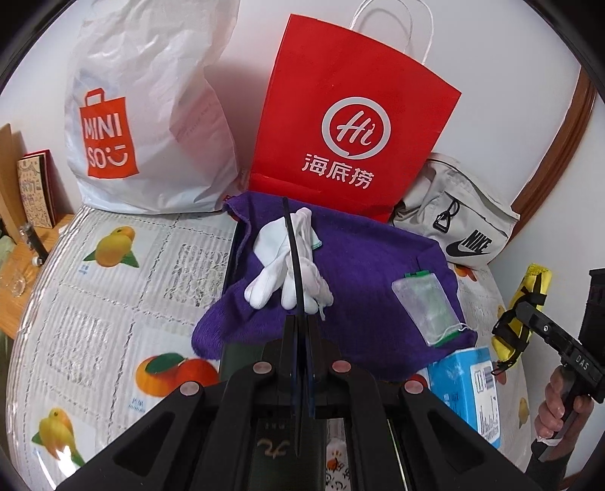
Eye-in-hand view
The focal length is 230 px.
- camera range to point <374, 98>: 8.1 inches
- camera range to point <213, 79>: 10.2 inches
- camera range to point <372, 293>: 11.6 inches
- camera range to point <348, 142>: 10.1 inches
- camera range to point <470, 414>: 6.3 inches
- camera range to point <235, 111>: 11.8 inches
